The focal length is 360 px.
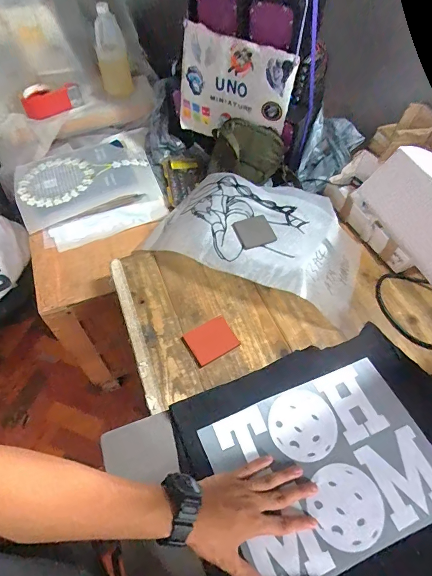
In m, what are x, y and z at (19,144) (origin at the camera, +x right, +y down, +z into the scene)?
(-0.586, -0.430, 1.069)

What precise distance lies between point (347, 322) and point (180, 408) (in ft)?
1.355

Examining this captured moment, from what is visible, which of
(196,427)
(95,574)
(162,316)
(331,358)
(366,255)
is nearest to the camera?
(95,574)

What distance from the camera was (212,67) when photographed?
85.5cm

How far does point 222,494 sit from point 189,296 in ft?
1.411

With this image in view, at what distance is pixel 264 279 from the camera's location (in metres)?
0.755

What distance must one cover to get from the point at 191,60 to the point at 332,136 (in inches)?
17.17

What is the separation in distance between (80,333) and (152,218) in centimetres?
36.8

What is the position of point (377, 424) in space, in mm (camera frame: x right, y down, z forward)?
(231, 196, 512)

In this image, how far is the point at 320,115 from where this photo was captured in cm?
99.5

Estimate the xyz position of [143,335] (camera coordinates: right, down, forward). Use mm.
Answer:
(-147, 96, 723)

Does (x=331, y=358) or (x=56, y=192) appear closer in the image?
(x=331, y=358)

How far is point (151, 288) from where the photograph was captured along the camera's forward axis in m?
0.795

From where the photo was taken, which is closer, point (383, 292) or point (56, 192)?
point (383, 292)

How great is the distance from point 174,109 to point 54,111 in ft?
1.342

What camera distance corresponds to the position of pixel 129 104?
112.7cm

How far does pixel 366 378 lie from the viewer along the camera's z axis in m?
0.551

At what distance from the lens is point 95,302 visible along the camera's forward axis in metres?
0.881

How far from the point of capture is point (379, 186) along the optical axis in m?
0.264

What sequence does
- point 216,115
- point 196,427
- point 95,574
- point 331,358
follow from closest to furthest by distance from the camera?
point 95,574 < point 196,427 < point 331,358 < point 216,115

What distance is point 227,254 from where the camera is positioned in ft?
2.531

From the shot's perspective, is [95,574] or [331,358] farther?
[331,358]

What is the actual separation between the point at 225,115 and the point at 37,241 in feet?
1.977
